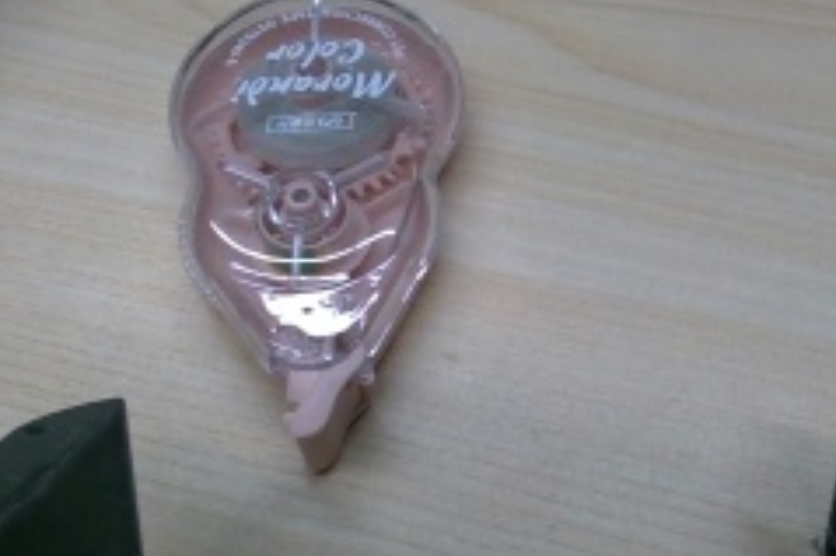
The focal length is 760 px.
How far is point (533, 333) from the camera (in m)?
0.12
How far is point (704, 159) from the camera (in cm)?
13.8
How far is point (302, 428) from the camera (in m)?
0.10
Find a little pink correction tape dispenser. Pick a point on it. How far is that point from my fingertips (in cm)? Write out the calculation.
Where the fingertips would meet: pixel (475, 421), depth ≈ 11.2 cm
Little pink correction tape dispenser: pixel (316, 110), depth ≈ 12.5 cm
Forward = object depth - fingertip depth = 12.5 - 11.2 = 1.3 cm
Right of the fingertips ≈ -2.5 cm
Down from the fingertips ≈ -5.0 cm
Straight-line distance = √(forward² + right² + down²) = √(1.3² + (-2.5)² + (-5.0)²) = 5.7 cm
